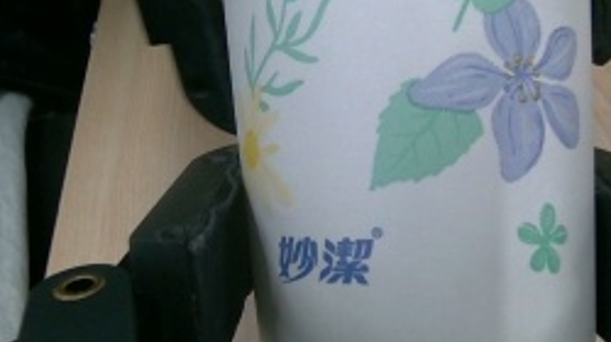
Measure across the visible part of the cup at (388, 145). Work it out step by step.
Real size ≈ 5.0 cm
Endpoints: (240, 148), (589, 141)
Size in the image = √((589 − 240)² + (148 − 141)²) = 349 px
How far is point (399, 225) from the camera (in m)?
0.067
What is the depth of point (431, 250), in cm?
6.7
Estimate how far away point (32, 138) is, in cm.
31.0
